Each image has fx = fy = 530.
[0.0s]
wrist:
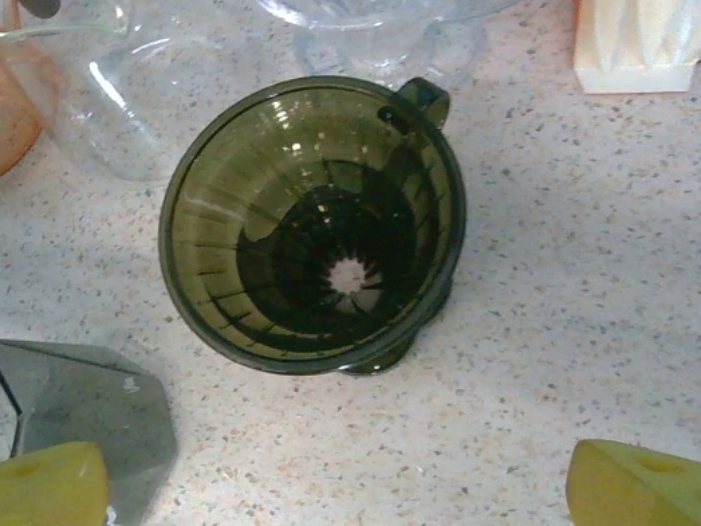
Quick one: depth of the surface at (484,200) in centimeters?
Approx. 25.2 centimeters.
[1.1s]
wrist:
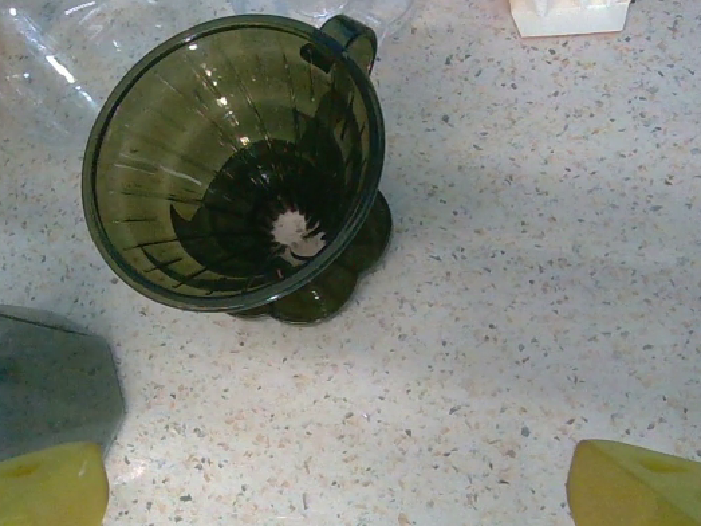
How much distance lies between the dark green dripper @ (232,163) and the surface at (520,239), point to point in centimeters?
Approx. 13.0 centimeters.
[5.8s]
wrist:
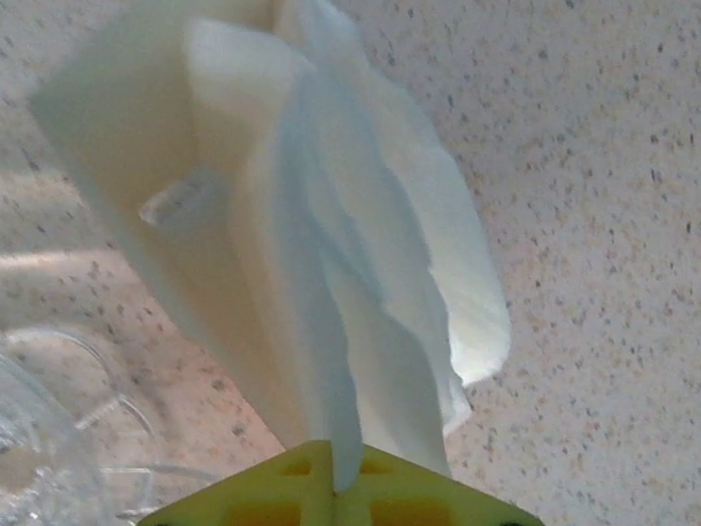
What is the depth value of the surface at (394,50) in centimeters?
Approx. 20.7 centimeters.
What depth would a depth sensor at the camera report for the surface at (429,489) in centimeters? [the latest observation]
Approx. 7.1 centimeters.
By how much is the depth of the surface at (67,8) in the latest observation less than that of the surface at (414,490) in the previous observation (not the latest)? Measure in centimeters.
2.9 centimeters.
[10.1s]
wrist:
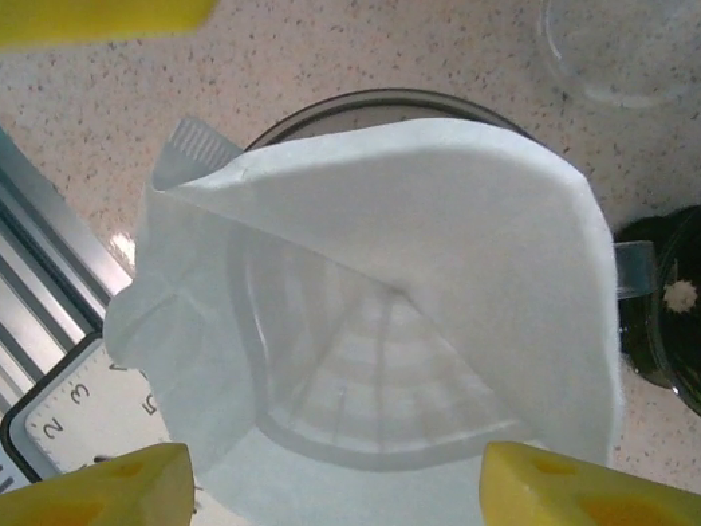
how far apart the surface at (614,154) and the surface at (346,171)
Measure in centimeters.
Approx. 23.8 centimeters.
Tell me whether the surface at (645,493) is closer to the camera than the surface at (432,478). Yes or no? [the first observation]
Yes.
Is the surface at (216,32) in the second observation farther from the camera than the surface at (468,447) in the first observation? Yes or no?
No.
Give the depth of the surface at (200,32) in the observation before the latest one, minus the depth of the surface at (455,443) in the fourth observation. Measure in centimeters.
5.3 centimeters.
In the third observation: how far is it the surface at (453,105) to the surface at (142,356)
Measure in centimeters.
Approx. 15.0 centimeters.
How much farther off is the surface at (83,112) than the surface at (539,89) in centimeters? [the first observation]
Approx. 5.0 centimeters.
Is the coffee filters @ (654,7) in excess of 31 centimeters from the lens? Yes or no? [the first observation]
No.
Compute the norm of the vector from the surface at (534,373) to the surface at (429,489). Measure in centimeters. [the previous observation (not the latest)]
Approx. 14.7 centimeters.
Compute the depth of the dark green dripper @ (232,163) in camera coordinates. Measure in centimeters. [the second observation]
Approx. 22.6 centimeters.
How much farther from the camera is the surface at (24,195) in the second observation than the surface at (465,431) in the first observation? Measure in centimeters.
5.8 centimeters.
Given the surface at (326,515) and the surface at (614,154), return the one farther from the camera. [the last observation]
The surface at (614,154).
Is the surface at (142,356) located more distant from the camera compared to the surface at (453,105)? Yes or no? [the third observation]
No.
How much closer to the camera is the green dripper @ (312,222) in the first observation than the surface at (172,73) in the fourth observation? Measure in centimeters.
7.4 centimeters.
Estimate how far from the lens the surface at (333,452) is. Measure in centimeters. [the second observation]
Approx. 22.2 centimeters.
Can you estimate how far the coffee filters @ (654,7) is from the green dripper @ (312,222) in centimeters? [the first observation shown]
Approx. 16.6 centimeters.
